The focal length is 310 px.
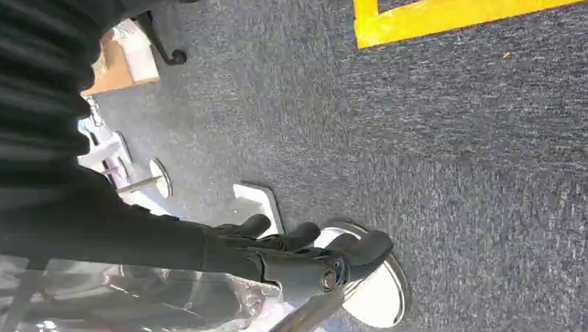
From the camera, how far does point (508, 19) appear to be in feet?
1.60

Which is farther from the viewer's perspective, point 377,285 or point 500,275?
point 377,285

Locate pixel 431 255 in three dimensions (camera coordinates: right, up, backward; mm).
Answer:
(337, -220, -753)

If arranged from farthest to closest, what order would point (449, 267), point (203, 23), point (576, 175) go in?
1. point (203, 23)
2. point (449, 267)
3. point (576, 175)

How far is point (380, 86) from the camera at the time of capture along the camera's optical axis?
2.289ft

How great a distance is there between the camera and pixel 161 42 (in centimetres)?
143.5

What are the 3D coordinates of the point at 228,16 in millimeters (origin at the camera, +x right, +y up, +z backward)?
(-216, 493, -1014)

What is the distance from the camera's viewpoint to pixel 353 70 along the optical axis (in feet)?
2.41

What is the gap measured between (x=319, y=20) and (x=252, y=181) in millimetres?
708

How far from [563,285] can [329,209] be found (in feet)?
1.88

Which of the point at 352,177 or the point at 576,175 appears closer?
the point at 576,175

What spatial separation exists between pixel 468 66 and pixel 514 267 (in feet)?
1.35

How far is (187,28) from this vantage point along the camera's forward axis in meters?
1.24

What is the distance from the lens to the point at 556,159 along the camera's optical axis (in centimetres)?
50.5

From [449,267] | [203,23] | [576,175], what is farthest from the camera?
[203,23]

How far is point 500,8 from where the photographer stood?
0.49m

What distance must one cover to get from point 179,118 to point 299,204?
0.88 m

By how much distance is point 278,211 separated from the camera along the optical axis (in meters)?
1.21

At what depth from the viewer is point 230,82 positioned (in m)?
1.14

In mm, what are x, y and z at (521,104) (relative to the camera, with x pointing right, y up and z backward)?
(383, 103, -515)

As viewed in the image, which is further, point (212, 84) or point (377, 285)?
point (212, 84)

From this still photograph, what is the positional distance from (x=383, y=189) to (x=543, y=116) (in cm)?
37.2

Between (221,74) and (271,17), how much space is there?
0.37 m
